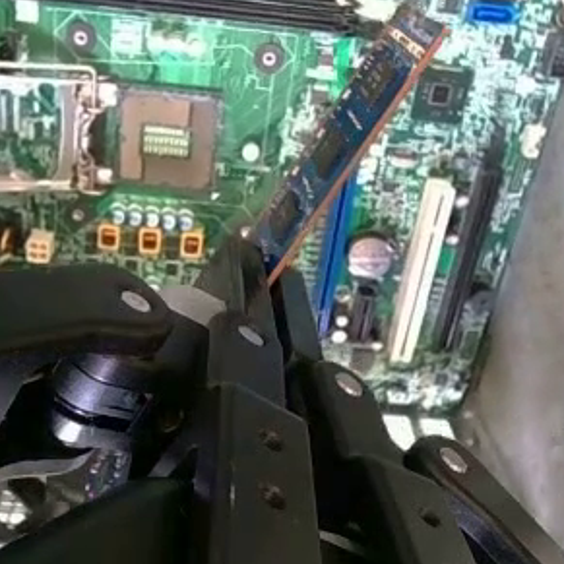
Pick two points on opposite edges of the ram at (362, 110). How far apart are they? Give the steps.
Actual size ≈ 5.4 cm
Opposite edges: (265, 256), (426, 15)
Apparent size = √((426 - 265)² + (256 - 15)²) = 290 px
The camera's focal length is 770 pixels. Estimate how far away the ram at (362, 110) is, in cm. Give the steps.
Depth = focal length × actual size / apparent size = 770 × 5.4 / 290 = 14.3 cm
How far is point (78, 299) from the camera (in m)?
0.11
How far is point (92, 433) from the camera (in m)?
0.11
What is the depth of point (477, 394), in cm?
38.2
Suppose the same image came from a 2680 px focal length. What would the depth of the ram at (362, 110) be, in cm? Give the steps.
Depth = focal length × actual size / apparent size = 2680 × 5.4 / 290 = 49.9 cm
